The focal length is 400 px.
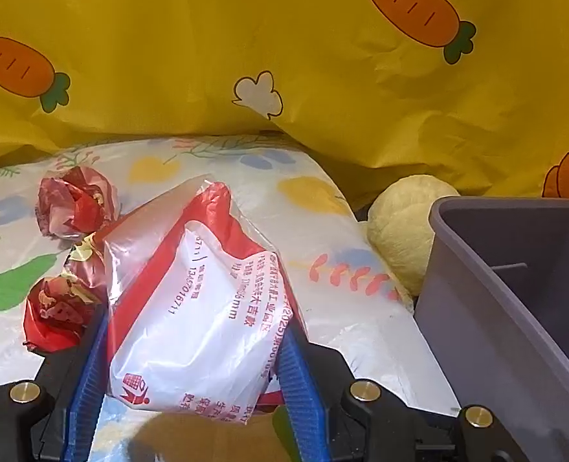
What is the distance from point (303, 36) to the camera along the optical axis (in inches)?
17.66

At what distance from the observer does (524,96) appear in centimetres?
47.6

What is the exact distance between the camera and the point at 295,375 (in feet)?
0.302

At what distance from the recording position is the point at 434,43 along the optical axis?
474 mm

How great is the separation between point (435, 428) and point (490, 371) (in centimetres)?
14.3

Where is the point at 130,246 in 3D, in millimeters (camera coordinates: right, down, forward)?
(-45, 5, 111)

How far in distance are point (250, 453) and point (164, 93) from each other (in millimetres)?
401

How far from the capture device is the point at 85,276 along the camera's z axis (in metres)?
0.109

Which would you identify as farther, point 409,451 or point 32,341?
point 32,341

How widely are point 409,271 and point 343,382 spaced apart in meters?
0.367

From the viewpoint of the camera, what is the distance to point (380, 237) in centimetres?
44.9

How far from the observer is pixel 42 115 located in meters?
0.486

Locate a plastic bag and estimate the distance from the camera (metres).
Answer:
[195, 314], 0.103 metres

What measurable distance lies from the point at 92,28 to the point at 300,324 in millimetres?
455

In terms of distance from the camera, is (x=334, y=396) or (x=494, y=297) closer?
(x=334, y=396)

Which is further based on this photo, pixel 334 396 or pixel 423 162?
pixel 423 162

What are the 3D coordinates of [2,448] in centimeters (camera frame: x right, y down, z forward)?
(-4.7, 4.0, 4.9)

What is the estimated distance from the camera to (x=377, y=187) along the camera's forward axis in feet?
1.852
